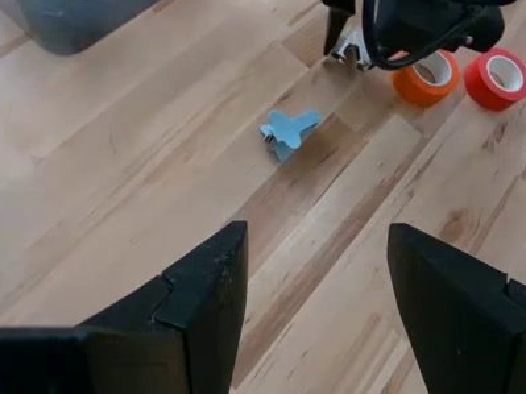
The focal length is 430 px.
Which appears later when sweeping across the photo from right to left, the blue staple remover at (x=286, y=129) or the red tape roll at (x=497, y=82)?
the blue staple remover
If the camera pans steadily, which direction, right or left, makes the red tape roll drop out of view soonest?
left
